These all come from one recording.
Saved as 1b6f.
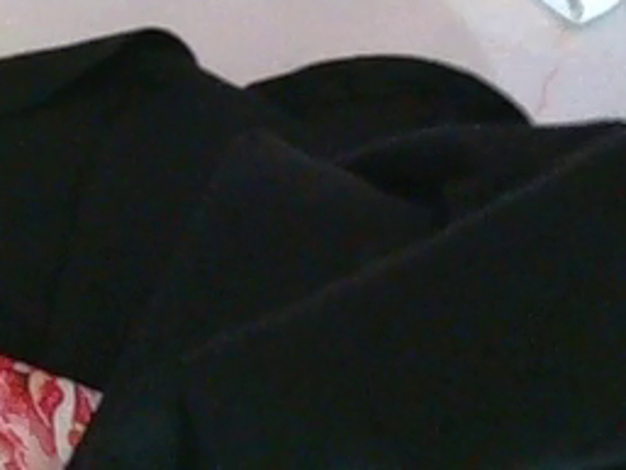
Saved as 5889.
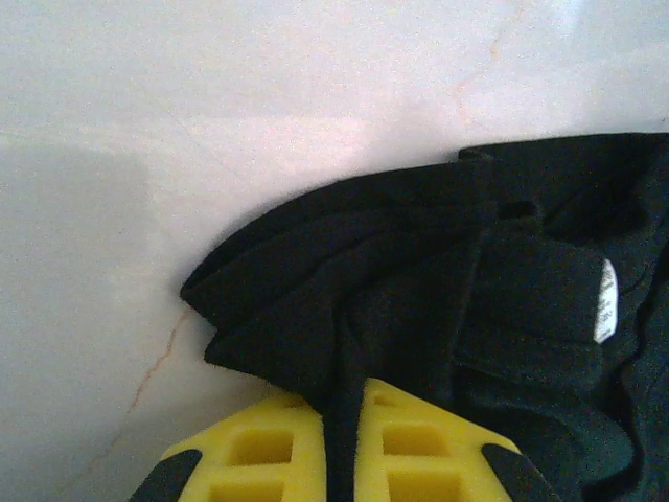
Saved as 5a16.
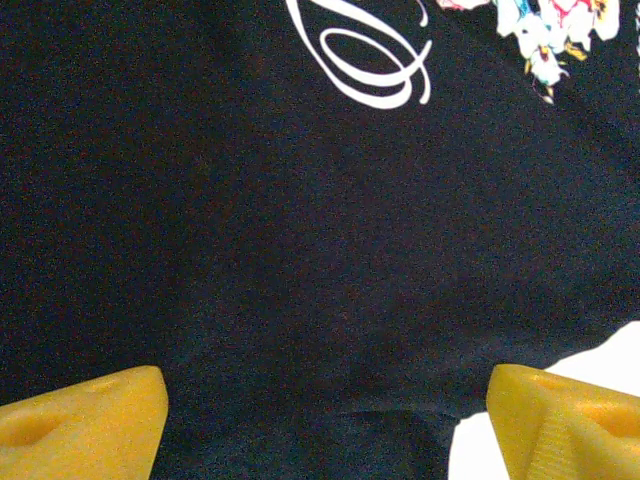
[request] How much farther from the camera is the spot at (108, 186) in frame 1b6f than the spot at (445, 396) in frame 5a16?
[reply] 7.2 in
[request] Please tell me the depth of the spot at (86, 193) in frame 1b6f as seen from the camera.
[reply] 14.1 in
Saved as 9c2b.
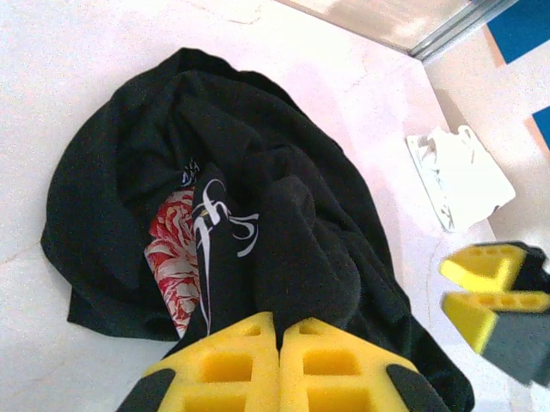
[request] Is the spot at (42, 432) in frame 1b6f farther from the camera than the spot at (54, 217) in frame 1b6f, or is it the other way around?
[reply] The spot at (54, 217) in frame 1b6f
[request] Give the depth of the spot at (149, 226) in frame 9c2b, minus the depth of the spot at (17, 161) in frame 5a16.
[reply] 4.3 in
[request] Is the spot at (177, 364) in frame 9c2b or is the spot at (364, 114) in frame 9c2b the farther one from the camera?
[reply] The spot at (364, 114) in frame 9c2b
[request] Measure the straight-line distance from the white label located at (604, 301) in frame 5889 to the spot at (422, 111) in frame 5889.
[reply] 2.9 in
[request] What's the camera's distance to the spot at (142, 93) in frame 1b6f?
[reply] 15.3 in
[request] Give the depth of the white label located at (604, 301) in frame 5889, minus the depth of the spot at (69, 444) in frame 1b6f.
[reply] -4.3 in
